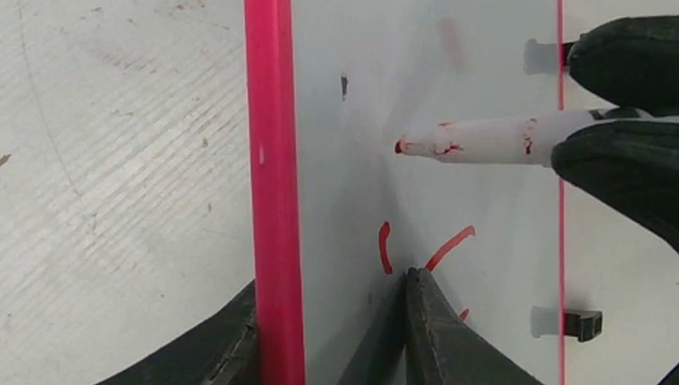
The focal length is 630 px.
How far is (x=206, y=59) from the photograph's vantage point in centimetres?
33.3

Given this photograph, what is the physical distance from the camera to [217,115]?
0.335 m

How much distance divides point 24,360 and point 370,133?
0.909 ft

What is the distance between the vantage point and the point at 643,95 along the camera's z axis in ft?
0.317

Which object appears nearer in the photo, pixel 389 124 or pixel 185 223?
pixel 389 124

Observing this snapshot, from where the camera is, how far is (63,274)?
0.328m

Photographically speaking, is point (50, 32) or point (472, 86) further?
point (50, 32)

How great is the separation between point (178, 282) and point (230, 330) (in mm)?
245

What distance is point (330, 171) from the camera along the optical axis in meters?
0.114

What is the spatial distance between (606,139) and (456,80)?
0.294ft

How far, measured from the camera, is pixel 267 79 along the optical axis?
0.100 m

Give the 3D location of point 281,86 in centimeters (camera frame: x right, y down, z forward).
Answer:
(-0.9, -1.6, 10.0)

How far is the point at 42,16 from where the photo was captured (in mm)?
322

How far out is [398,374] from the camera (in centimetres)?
14.2

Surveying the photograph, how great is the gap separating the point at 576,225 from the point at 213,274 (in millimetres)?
209

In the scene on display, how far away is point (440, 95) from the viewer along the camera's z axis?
0.537 feet

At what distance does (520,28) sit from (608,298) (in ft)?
0.678

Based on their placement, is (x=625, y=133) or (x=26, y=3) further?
(x=26, y=3)

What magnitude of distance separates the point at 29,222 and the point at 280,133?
269 mm

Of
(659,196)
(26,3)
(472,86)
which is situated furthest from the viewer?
(26,3)

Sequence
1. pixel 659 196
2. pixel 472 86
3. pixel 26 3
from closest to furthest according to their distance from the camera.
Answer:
1. pixel 659 196
2. pixel 472 86
3. pixel 26 3

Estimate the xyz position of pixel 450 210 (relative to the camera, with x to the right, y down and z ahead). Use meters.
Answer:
(0.031, 0.005, 0.173)

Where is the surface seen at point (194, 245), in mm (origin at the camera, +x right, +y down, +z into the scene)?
(-76, 28, 336)
